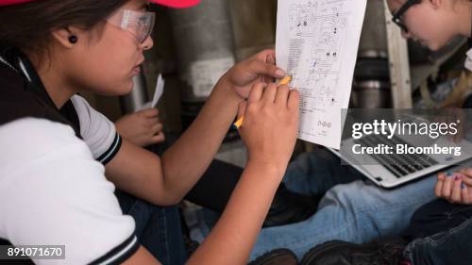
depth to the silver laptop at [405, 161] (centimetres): 126.7
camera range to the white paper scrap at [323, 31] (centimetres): 89.2
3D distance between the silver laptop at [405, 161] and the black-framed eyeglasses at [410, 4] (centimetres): 32.6
